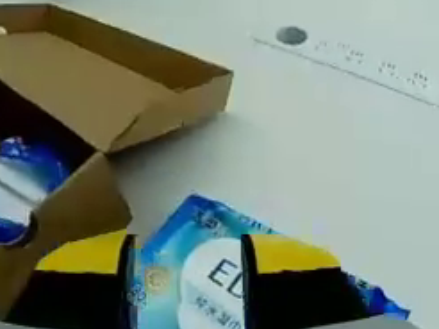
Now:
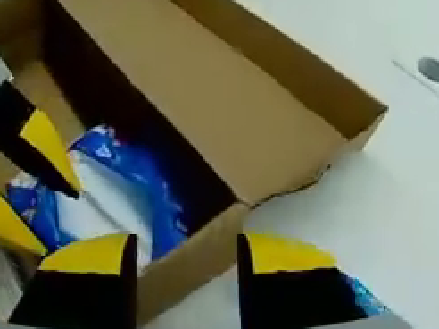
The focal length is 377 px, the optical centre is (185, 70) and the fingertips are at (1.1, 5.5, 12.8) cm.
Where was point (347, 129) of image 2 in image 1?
[180, 87]
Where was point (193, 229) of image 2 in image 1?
[66, 178]
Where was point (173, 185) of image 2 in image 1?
[64, 162]
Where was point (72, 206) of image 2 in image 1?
out of view
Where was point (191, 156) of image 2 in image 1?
[71, 136]
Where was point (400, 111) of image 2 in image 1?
[258, 75]
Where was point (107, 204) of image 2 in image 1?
[20, 187]
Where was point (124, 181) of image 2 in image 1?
[28, 167]
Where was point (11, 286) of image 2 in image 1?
out of view
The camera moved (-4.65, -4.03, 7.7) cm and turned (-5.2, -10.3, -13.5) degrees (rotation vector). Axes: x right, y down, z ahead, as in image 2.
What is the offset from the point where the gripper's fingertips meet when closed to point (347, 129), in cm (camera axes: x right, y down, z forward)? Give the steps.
In image 1: (180, 87)
Lens distortion: too large to triangulate
Estimated depth ~ 28.1 cm
Right of the camera ~ 13.0 cm
Down from the camera ~ 4.8 cm
Offset = (right, down, depth) - fingertips = (13.0, 4.8, 28.1) - (1.1, 5.5, 12.8) = (11.9, -0.7, 15.3) cm
Between the fingers? no
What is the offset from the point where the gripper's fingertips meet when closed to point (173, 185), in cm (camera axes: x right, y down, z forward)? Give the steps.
In image 1: (64, 162)
Lens distortion: noticeable, but triangulation still works here
Without the rotation = (64, 162) rotated by (5.2, 10.3, 13.5) degrees = (123, 102)
Shift in y = 102 - 185 = -83 px
Pixels from centre = 102 - 70 = 32 px
Depth = (focal length * move down - pixels from centre * move ahead) / shift = (377 * (-4.03) - 32 * 7.7) / (-83) = (-1519.31 - 246.4) / (-83) = -1765.71 / (-83) = 21.3 cm
Right of the camera ~ -0.7 cm
Down from the camera ~ 6.7 cm
Offset = (right, down, depth) - fingertips = (-0.7, 6.7, 21.3) - (1.1, 5.5, 12.8) = (-1.8, 1.2, 8.5) cm
Between the fingers? no
